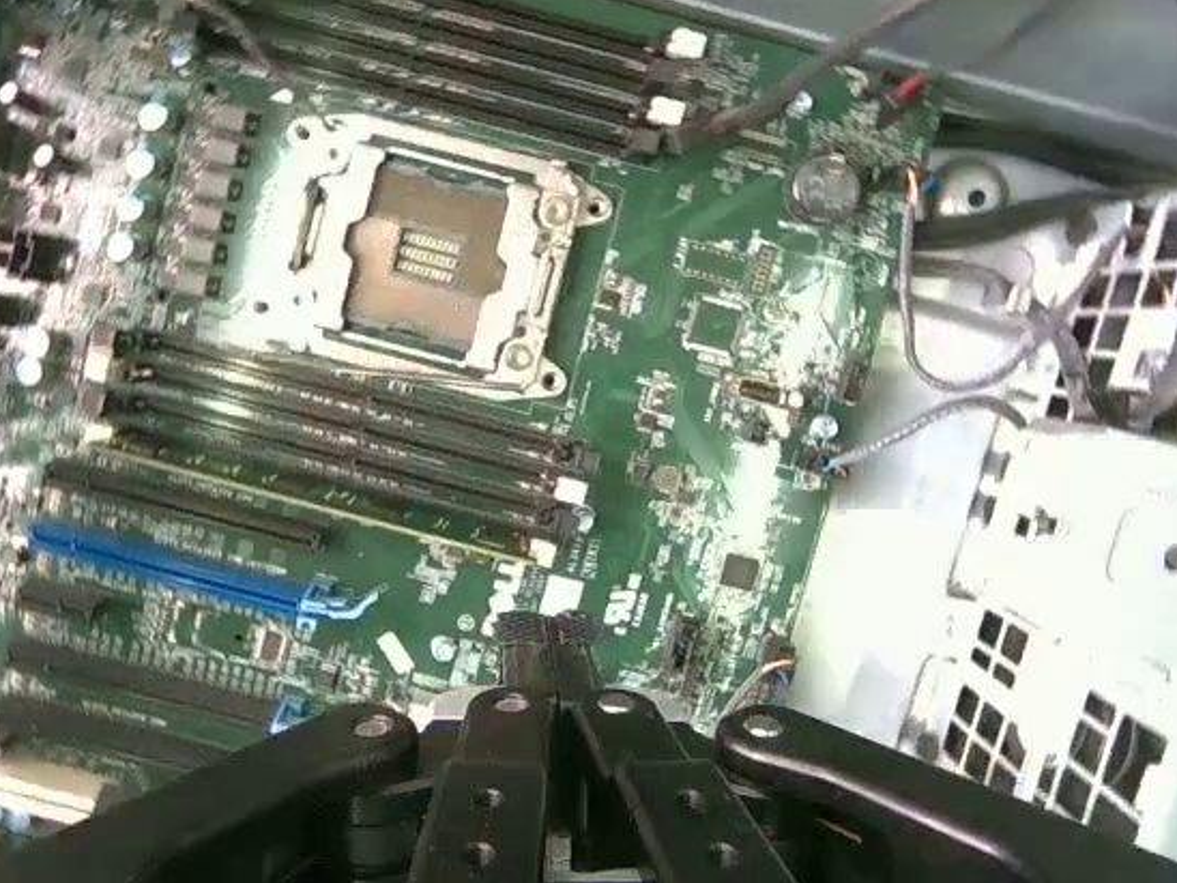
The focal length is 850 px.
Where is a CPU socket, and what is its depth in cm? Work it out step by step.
Pixel: (413, 243)
Edges: (261, 215), (559, 290)
Apparent size = sqrt((559 - 261)^2 + (290 - 215)^2) = 307 px
Actual size ≈ 9.5 cm
Distance = focal length * actual size / apparent size = 850 * 9.5 / 307 = 26.3 cm
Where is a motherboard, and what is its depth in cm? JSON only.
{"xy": [370, 323], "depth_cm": 26.3}
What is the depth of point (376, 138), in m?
0.258
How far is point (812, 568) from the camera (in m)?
0.274
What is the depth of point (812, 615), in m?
0.276
